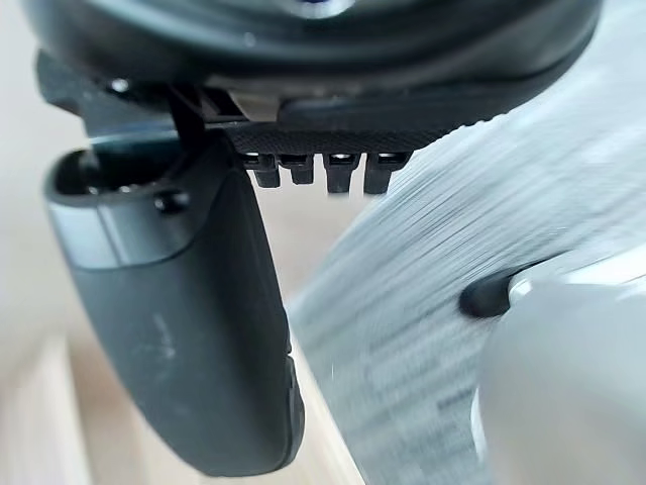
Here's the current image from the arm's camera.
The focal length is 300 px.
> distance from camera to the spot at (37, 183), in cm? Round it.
~23 centimetres
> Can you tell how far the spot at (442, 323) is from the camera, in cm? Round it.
~57 centimetres
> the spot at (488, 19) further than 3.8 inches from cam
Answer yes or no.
No
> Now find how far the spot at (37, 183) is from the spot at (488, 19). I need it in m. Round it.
~0.31 metres
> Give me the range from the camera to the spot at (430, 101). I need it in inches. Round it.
~2 inches
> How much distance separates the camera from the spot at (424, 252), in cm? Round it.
~59 centimetres
